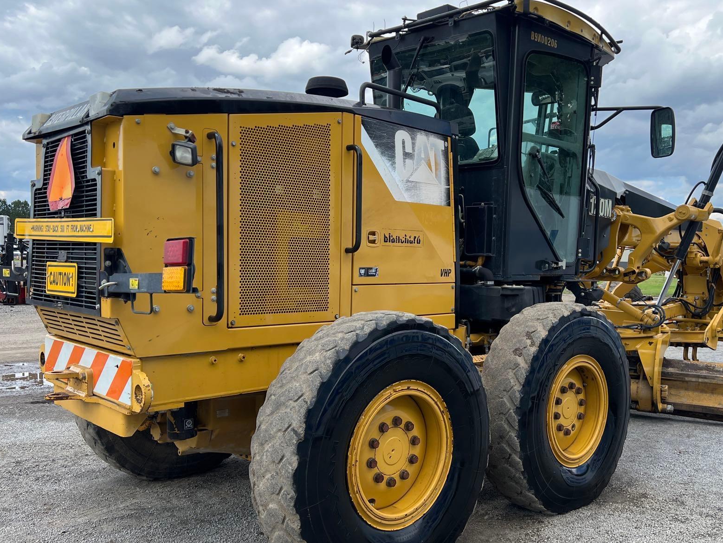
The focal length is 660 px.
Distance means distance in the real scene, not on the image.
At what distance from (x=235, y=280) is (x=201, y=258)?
0.20 m

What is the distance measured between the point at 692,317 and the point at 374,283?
602 cm

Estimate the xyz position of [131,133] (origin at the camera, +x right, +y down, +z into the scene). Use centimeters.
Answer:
(-102, -61, 302)

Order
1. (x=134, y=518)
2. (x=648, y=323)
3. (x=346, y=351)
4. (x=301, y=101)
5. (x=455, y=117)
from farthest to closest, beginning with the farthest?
(x=648, y=323), (x=455, y=117), (x=134, y=518), (x=301, y=101), (x=346, y=351)

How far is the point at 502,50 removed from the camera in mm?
4510

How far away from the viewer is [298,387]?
2817mm

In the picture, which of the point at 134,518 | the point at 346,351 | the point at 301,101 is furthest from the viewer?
the point at 134,518

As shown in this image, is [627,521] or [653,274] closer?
[627,521]

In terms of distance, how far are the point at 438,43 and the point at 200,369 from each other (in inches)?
117

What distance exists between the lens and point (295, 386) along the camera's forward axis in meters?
2.82

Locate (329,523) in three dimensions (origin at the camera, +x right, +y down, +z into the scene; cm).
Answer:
(-13, 107, 277)

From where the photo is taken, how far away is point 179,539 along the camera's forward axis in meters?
3.73

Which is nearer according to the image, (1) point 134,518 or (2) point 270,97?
(2) point 270,97

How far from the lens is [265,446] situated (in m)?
2.78

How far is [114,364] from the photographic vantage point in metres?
3.16

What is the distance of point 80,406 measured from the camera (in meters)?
3.55

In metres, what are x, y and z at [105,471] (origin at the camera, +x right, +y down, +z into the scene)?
(-1.89, 1.49, 4.95)

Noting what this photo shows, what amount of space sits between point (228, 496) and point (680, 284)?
21.4 feet

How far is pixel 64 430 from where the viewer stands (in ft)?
20.2

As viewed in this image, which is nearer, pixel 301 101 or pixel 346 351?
pixel 346 351

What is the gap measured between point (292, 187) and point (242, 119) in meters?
0.41

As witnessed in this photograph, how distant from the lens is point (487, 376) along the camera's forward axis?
12.6 ft

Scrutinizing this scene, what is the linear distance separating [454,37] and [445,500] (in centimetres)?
316
